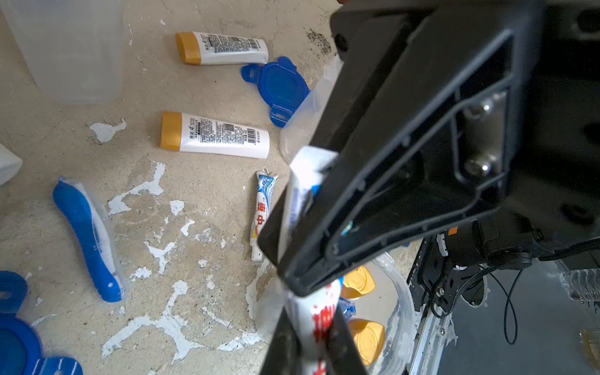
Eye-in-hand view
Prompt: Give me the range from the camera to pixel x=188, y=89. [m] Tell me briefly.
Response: About 0.329 m from the camera.

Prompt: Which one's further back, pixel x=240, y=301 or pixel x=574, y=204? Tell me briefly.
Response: Pixel x=240, y=301 lies farther out.

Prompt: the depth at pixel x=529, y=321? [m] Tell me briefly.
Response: Close to 0.521 m.

